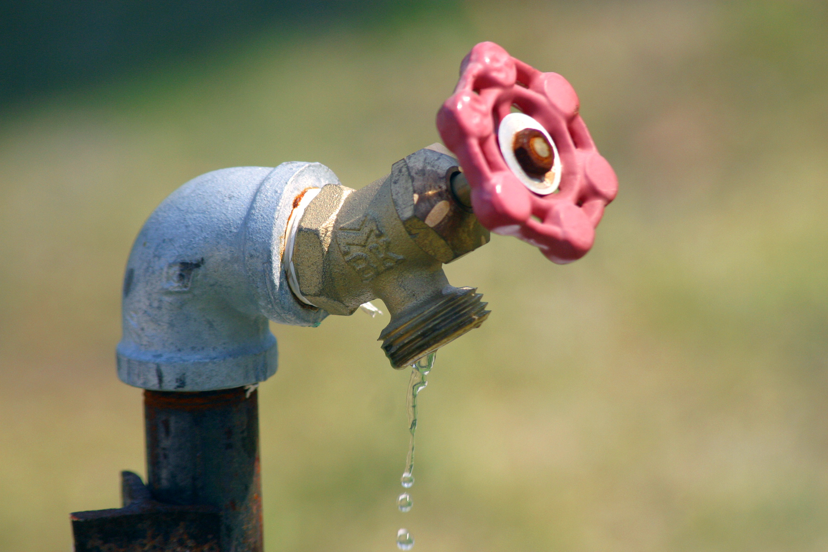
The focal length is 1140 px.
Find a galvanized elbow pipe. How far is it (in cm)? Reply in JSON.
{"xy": [214, 280], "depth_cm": 28.9}
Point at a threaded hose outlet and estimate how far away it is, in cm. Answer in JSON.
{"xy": [433, 326], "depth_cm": 26.5}
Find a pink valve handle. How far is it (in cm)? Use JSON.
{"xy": [492, 170], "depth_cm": 24.3}
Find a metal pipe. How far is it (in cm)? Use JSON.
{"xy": [209, 458], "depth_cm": 30.2}
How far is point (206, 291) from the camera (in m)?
0.290
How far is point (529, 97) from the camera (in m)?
0.262
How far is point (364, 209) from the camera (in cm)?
27.5
